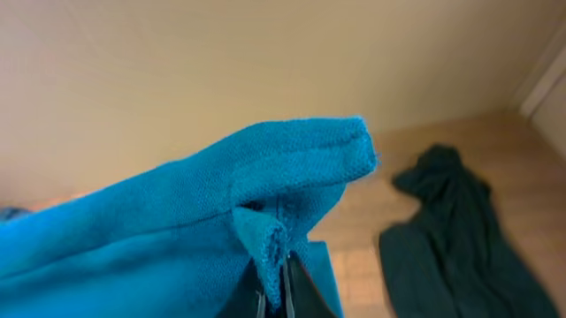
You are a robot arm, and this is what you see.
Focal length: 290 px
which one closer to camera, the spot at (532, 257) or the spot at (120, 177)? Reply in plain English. The spot at (532, 257) is in front.
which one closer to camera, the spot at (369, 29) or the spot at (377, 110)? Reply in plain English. The spot at (369, 29) is in front.
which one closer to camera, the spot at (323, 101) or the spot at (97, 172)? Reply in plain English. The spot at (323, 101) is in front.
